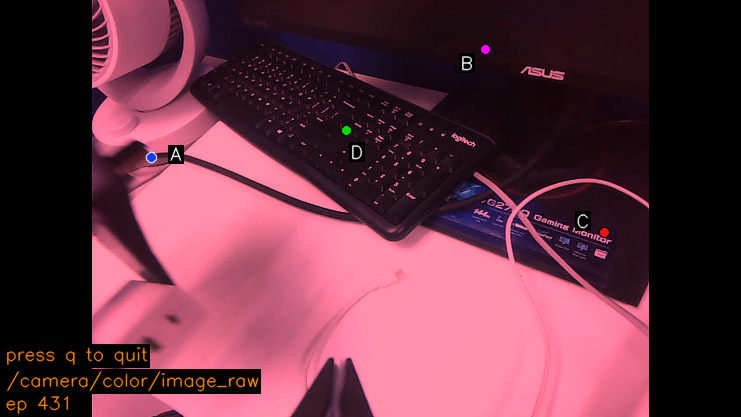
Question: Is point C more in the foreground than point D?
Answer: yes

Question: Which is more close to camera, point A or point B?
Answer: point B

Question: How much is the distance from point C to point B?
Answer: about 0.190 m

